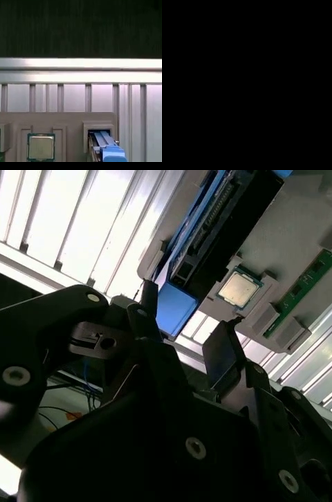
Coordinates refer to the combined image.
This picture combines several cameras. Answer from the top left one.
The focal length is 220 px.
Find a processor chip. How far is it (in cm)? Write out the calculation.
Pixel: (41, 147)
Edge pixels: (41, 133), (41, 161)
Span in pixels = 161 - 133 = 28 px
Real span ≈ 3.6 cm
Depth = focal length · real span / span in pixels = 220 · 3.6 / 28 = 28.3 cm
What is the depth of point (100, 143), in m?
0.213
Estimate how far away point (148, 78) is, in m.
0.318
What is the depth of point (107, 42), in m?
1.141
